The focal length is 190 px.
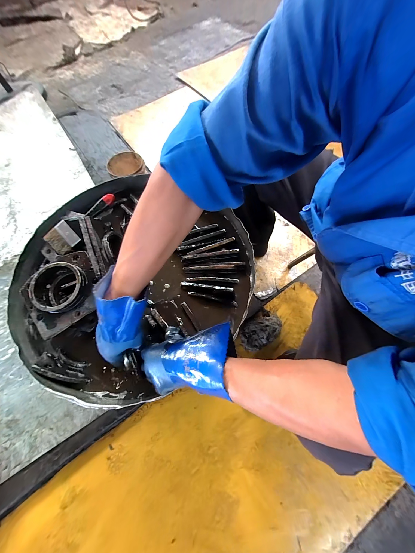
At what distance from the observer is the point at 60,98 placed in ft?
5.57

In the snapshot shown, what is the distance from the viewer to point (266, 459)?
2.155 ft

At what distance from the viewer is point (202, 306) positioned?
480 millimetres

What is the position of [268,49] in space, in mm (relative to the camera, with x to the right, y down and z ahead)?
(53, -196, 166)

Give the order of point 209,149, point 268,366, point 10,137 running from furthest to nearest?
point 10,137 > point 268,366 > point 209,149

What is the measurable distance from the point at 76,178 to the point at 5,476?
1339mm

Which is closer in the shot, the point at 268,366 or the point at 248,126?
the point at 248,126

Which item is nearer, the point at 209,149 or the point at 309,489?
the point at 209,149

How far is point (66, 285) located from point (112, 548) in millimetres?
820

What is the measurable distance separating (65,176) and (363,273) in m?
1.48

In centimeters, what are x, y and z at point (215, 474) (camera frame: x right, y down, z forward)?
(2.6, 66.9, 64.7)

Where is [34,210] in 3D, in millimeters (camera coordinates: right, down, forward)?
(-932, -357, 1033)

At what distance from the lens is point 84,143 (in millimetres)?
1264

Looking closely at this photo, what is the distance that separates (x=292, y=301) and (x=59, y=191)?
1379 mm

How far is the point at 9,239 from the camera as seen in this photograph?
37.61 inches

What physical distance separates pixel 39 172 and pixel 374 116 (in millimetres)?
1565

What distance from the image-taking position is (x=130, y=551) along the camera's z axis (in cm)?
58.6

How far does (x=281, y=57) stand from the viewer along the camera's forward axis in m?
0.16

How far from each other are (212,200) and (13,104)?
183.8 cm

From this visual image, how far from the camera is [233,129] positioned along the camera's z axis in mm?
192

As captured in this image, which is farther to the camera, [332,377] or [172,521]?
[172,521]

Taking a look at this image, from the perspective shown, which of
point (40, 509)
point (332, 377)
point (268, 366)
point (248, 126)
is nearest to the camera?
point (248, 126)

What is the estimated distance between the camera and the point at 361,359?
0.23 m
